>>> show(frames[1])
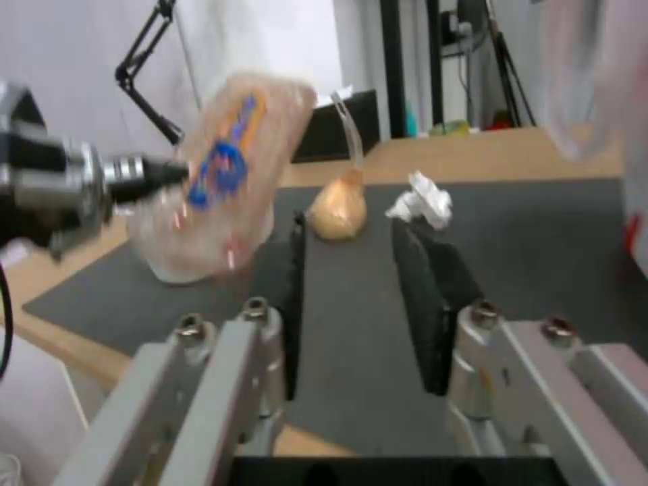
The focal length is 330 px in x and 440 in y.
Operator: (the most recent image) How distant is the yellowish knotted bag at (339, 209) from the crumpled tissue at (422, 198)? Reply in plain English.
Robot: That's roughly 0.108 m.
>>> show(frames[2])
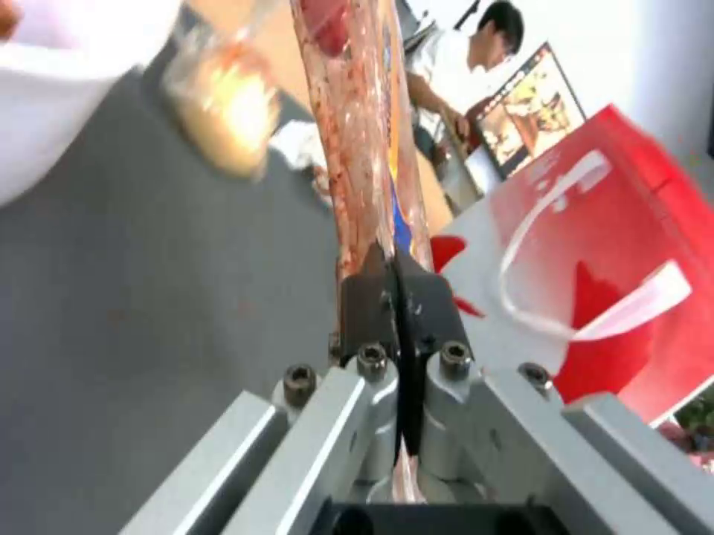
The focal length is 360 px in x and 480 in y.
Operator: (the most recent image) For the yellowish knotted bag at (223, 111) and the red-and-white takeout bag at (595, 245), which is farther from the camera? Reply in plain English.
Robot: I'd go with the red-and-white takeout bag.
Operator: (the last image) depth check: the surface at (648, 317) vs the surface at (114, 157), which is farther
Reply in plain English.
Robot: It would be the surface at (648, 317).
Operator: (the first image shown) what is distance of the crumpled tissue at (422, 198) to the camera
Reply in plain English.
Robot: The crumpled tissue at (422, 198) sits about 0.411 m away.
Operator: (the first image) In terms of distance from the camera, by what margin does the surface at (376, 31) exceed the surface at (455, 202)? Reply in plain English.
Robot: I'd say 0.582 m.
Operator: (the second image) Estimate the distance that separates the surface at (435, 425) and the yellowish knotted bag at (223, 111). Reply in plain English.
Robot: Around 0.251 m, point to point.
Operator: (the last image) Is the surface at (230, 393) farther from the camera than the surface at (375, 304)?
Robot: yep
